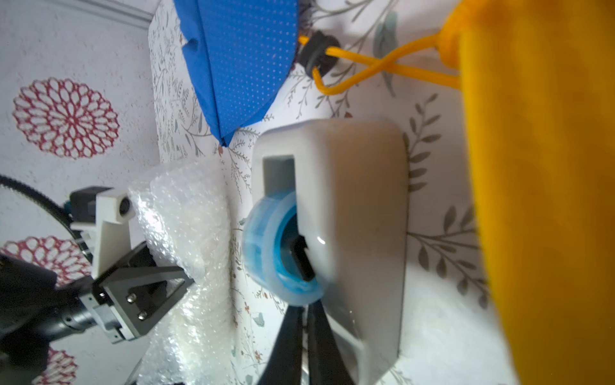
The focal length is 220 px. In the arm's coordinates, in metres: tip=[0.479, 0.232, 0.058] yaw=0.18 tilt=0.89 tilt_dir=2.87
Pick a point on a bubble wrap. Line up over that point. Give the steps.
Bubble wrap: pixel (178, 197)
Spot straight below the gripper: (360, 278)
Error right in the image ≈ -0.149 m
Error up in the image ≈ 0.031 m
Image right, in the arm's axes = (cos(yaw), sin(yaw)) = (cos(0.18), sin(0.18)) = (0.984, 0.179)
Image up, in the arm's axes = (-sin(yaw), cos(yaw)) = (-0.179, 0.984)
Move = error right × image right + error up × image up = -0.149 × (0.984, 0.179) + 0.031 × (-0.179, 0.984) = (-0.152, 0.004) m
Goal = tip + move = (0.479, 0.232) + (-0.152, 0.004) = (0.327, 0.236) m
Length of the move = √((-0.152)² + 0.004²) = 0.152 m
Already lined up (within 0.02 m)? 0.152 ≥ 0.02, so no
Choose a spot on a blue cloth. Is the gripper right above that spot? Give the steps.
Blue cloth: pixel (240, 48)
Spot straight below the gripper: (360, 278)
Error right in the image ≈ -0.082 m
Error up in the image ≈ 0.132 m
Image right, in the arm's axes = (cos(yaw), sin(yaw)) = (cos(0.18), sin(0.18)) = (0.984, 0.179)
Image up, in the arm's axes = (-sin(yaw), cos(yaw)) = (-0.179, 0.984)
Move = error right × image right + error up × image up = -0.082 × (0.984, 0.179) + 0.132 × (-0.179, 0.984) = (-0.104, 0.115) m
Goal = tip + move = (0.479, 0.232) + (-0.104, 0.115) = (0.375, 0.347) m
Length of the move = √((-0.104)² + 0.115²) = 0.155 m
Lined up (within 0.02 m)? 0.155 ≥ 0.02, so no
